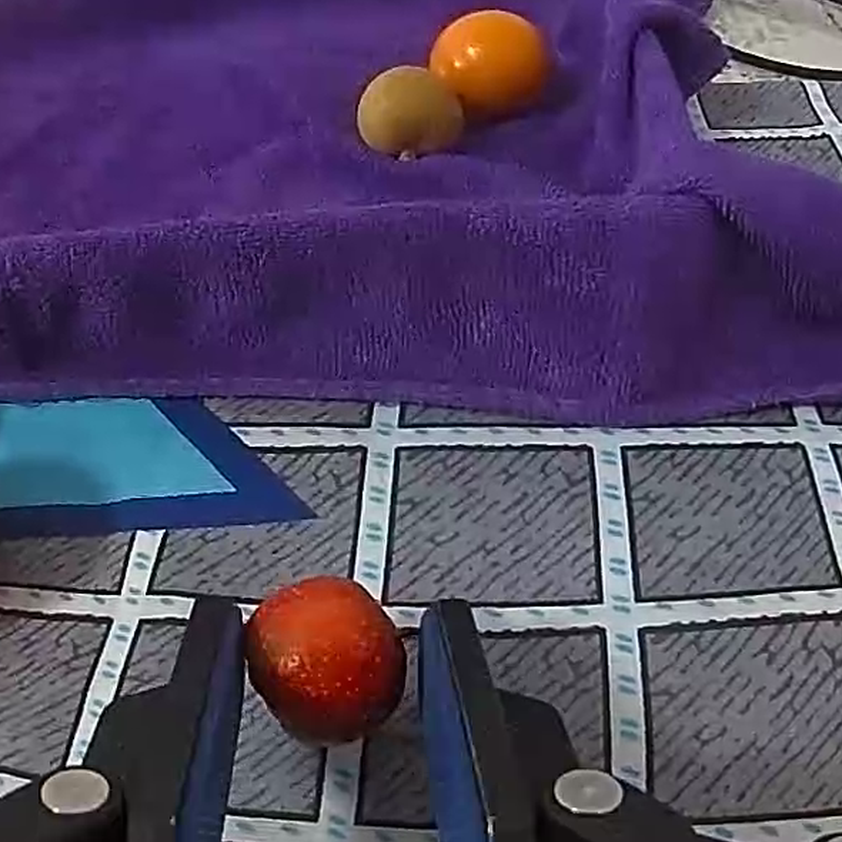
Hit the purple towel at (126, 163) sideways toward the nearest side edge of the frame. Which way is that, right or left? left
If this photo were cut into a left photo and a right photo, which one, right or left, would the purple towel at (126, 163) mostly be missing from? right
